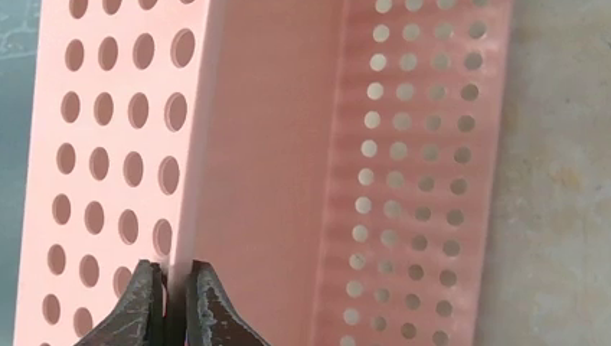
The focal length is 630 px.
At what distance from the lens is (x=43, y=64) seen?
174mm

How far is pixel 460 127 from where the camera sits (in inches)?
11.26

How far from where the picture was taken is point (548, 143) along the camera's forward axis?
1.154ft

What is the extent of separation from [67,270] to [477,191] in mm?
191

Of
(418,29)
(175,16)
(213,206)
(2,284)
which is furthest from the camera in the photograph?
(2,284)

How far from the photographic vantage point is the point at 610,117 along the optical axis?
1.133ft

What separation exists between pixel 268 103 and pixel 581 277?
19.7cm

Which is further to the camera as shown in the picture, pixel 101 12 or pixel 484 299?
pixel 484 299

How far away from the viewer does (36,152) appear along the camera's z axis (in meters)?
0.174

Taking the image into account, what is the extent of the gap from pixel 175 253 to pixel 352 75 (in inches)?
6.27

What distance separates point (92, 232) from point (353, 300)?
15.2 centimetres

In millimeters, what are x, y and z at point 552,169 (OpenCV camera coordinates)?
(125, -1, 349)

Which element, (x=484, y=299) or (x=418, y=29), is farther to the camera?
(x=484, y=299)

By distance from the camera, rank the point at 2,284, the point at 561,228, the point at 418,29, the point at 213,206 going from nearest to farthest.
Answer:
the point at 213,206 → the point at 418,29 → the point at 561,228 → the point at 2,284

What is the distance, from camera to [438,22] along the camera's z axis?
27.5 cm

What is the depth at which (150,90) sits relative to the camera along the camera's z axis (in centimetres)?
14.3

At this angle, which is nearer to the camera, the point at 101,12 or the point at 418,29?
the point at 101,12

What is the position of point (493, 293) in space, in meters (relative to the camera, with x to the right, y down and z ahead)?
(0.096, 0.064, 0.346)

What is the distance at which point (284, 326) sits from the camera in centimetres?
25.9

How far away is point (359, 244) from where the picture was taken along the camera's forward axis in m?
0.281

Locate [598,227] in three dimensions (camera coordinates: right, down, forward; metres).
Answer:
(0.144, 0.027, 0.339)

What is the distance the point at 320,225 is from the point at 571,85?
6.54 inches

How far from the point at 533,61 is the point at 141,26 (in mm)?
267
